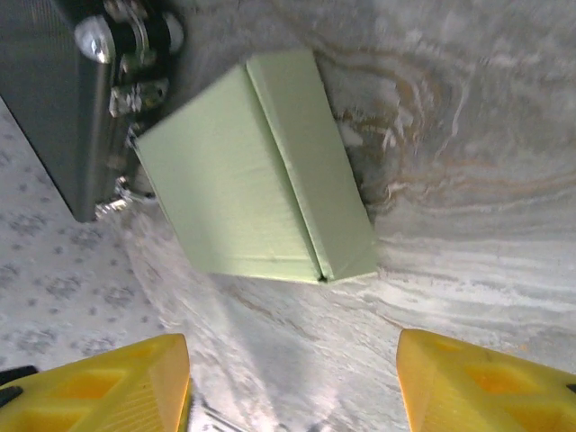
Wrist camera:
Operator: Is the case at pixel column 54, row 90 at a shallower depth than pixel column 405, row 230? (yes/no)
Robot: No.
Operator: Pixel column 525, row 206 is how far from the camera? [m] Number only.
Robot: 0.131
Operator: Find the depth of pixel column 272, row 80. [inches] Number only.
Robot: 5.7
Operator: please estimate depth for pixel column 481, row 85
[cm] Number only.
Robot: 12.5
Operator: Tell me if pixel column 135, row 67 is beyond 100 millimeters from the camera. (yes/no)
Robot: Yes.
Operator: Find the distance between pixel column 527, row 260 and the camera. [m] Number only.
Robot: 0.138
